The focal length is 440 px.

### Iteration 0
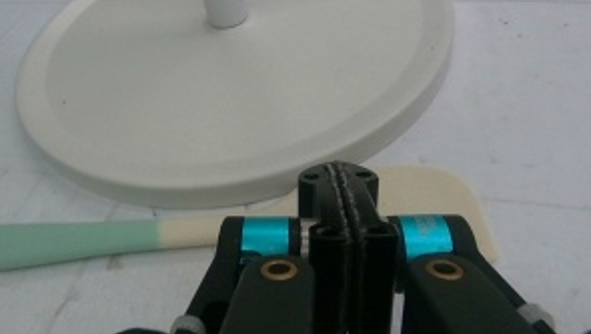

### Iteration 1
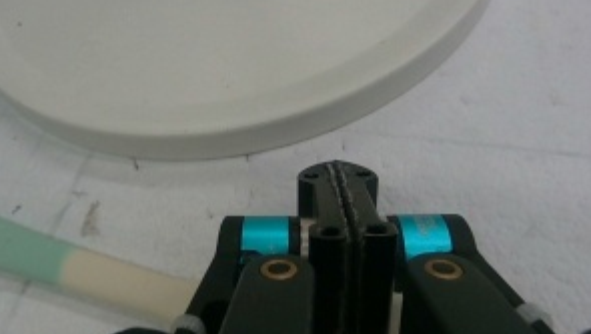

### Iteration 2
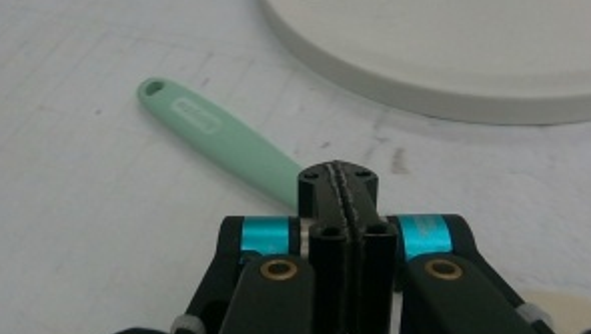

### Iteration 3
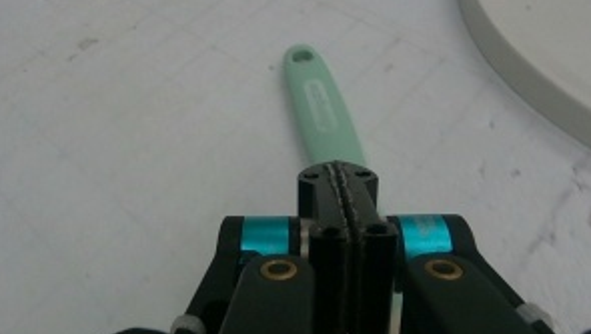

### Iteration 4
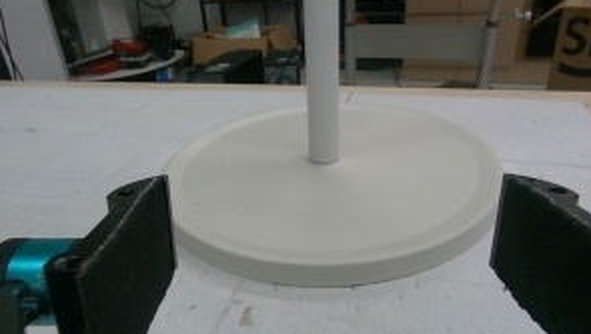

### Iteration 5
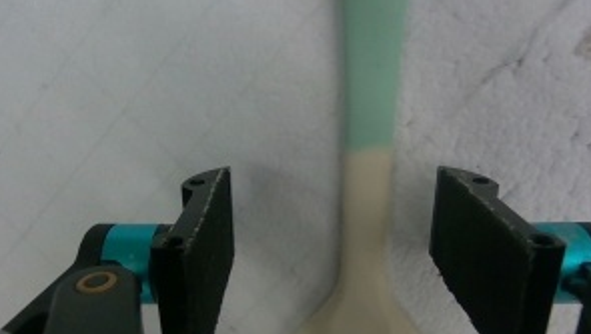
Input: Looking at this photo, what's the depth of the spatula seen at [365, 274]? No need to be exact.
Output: about 11 centimetres
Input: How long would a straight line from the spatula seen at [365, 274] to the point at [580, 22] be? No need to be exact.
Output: about 8 centimetres
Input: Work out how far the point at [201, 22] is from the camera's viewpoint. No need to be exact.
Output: about 11 centimetres
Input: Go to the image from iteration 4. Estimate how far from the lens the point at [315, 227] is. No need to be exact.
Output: about 22 centimetres
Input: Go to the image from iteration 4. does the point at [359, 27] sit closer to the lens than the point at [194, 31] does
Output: yep
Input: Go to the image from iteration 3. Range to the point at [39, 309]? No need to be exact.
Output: about 12 centimetres
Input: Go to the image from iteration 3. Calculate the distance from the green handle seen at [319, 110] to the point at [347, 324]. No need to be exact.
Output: about 9 centimetres
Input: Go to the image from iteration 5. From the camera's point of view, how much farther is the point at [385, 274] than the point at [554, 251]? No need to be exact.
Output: about 5 centimetres
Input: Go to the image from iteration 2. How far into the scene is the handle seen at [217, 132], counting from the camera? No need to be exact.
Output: about 15 centimetres
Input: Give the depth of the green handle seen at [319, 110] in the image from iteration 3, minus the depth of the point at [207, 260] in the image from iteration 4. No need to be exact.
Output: -6 centimetres
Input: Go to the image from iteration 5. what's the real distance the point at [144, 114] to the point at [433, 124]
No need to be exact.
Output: about 7 centimetres
